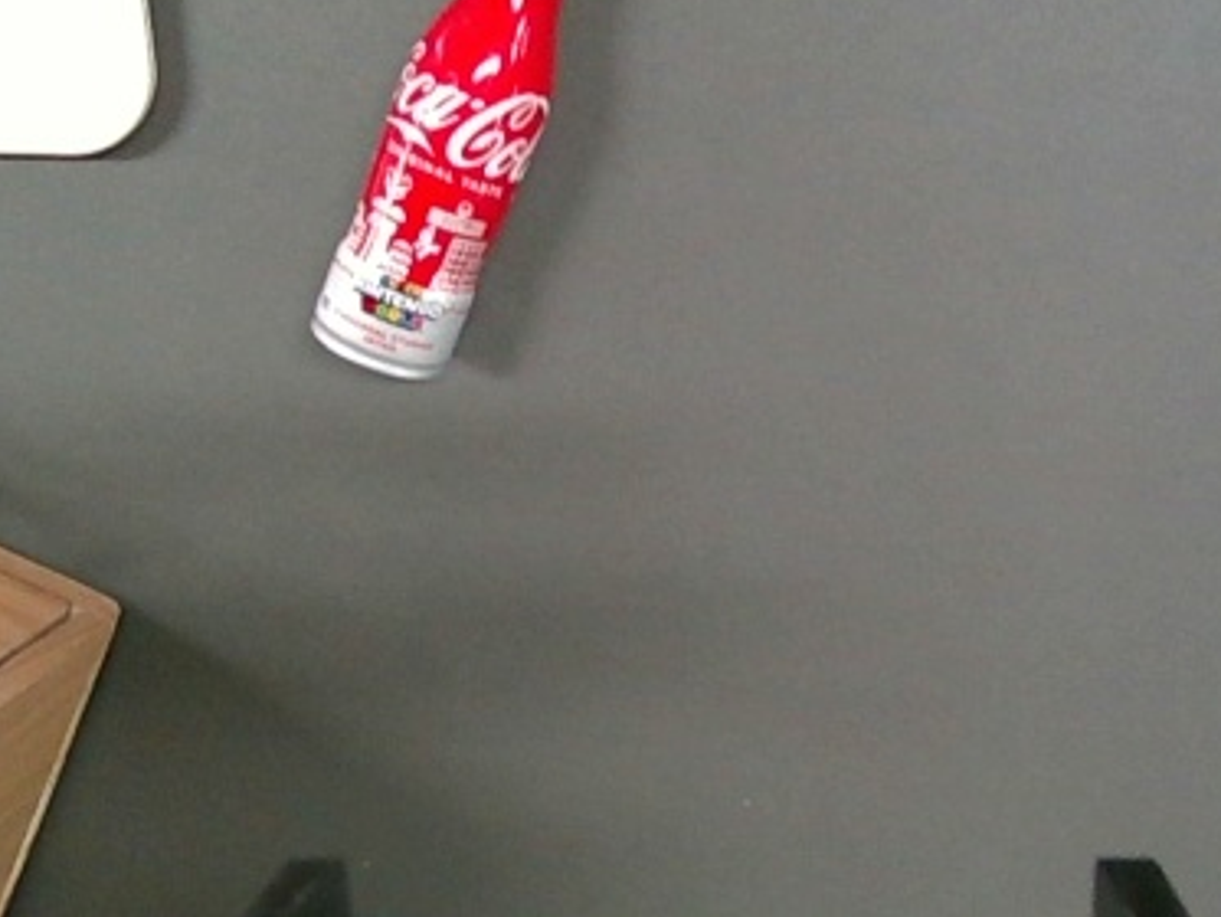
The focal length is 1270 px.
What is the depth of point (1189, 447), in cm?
52.0
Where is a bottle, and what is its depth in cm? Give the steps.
Location: (479, 80)
Opposite edges: (393, 95), (531, 147)
Size in the image = √((531 - 393)² + (147 - 95)²) = 147 px
Physical size ≈ 5.1 cm
Depth = focal length × physical size / size in the image = 1270 × 5.1 / 147 = 44.1 cm
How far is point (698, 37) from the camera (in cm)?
47.8
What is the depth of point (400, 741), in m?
0.562
